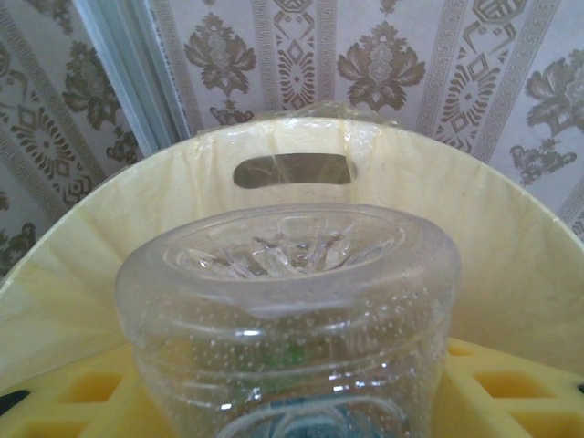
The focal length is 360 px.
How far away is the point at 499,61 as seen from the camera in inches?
9.90

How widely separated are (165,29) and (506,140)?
0.308 metres

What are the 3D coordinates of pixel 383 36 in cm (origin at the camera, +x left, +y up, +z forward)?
(-6.6, 13.7, 26.4)

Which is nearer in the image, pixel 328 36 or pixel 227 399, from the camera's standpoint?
pixel 227 399

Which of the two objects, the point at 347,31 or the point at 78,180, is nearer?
the point at 347,31

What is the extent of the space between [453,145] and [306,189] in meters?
0.152

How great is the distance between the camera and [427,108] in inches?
11.57

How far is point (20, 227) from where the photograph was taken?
0.873 feet

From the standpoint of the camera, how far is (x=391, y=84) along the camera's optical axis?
289 millimetres

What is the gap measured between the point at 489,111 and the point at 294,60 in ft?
0.537

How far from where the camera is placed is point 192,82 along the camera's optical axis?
345mm

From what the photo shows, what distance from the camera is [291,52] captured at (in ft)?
0.966

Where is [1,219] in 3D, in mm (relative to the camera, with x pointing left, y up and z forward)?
(210, 0, 251)

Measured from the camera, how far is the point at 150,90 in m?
0.339

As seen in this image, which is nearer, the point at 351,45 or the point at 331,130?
the point at 331,130

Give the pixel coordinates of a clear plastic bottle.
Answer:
(287,310)

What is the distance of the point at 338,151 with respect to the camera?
23.0cm

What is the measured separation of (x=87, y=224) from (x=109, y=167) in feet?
0.531
